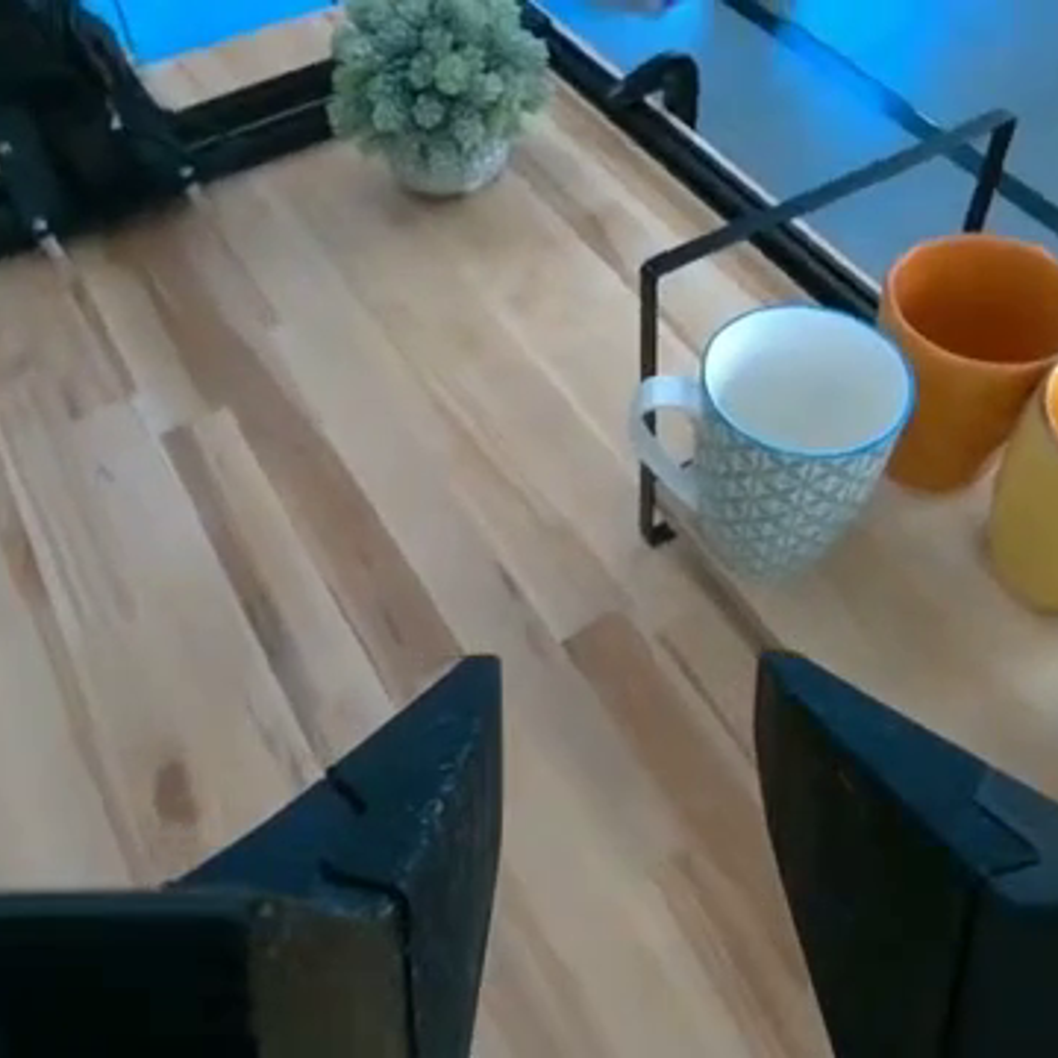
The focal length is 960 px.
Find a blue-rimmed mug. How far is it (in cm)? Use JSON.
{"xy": [797, 398], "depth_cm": 41.4}
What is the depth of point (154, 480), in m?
0.555
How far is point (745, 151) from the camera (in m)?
2.107
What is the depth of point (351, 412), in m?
0.581
